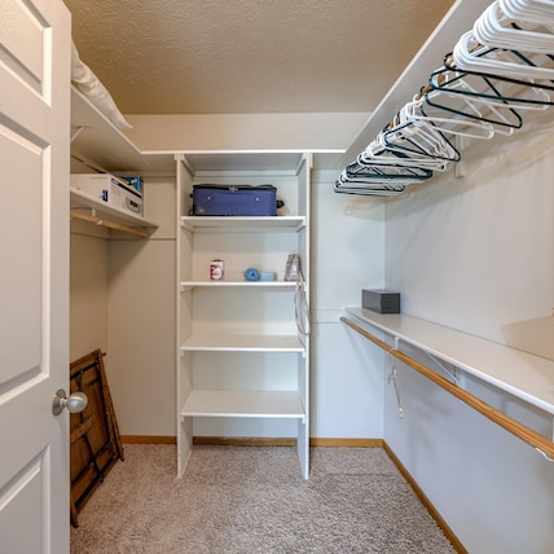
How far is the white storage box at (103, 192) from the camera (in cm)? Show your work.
Edge pixels: (70, 174), (143, 208)
Real size ≈ 42.7 cm
Apparent size = sqrt((143 - 70)^2 + (208 - 174)^2) = 81 px
Focal length ≈ 320 px
Distance = focal length * real size / apparent size = 320 * 42.7 / 81 = 168.7 cm
